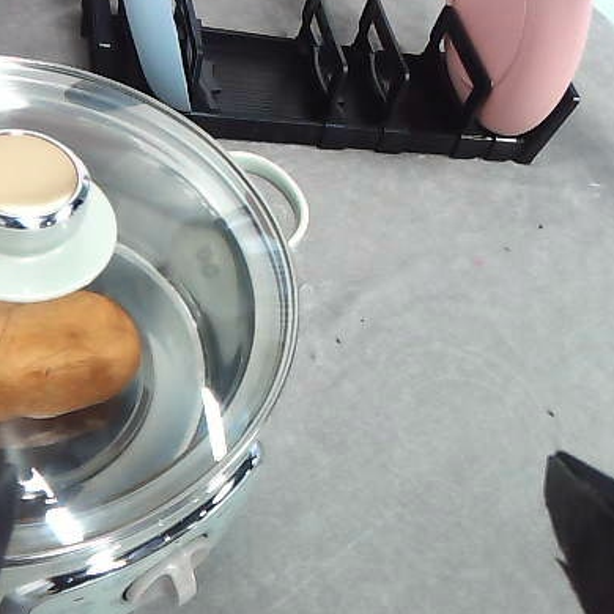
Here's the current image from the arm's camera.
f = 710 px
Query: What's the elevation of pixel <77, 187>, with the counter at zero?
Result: Its height is 19.5 cm.
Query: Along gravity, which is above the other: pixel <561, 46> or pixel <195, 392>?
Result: Pixel <561, 46> is higher.
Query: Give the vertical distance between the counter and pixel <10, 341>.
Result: Its height is 10.2 cm.
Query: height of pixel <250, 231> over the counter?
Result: It's 12.9 cm up.
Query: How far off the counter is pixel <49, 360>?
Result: Its height is 9.9 cm.
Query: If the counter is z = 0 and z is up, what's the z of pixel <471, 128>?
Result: Its height is 2.7 cm.
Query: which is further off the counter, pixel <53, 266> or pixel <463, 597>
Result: Pixel <53, 266> is higher.
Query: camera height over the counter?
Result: It's 39.7 cm up.
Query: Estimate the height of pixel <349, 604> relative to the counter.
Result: Its height is 0.0 cm.
